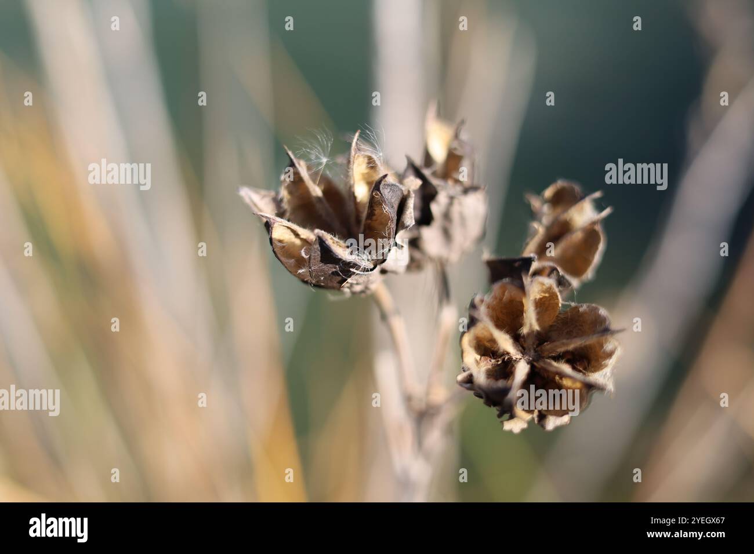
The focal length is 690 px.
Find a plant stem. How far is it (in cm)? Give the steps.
Pixel: (441, 333)
Opposite edges: (435, 400), (444, 265)
Size in the image = √((444 - 435)² + (400 - 265)²) = 135 px
True size ≈ 1.2 cm
Depth = focal length × true size / size in the image = 690 × 1.2 / 135 = 6.1 cm
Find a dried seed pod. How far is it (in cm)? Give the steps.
Pixel: (334, 222)
Opposite edges: (265, 225), (412, 217)
Size in the image = √((412 - 265)² + (225 - 217)²) = 147 px
True size ≈ 1.1 cm
Depth = focal length × true size / size in the image = 690 × 1.1 / 147 = 5.2 cm
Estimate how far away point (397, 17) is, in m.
0.087
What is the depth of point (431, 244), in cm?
5.7
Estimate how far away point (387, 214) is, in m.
0.051
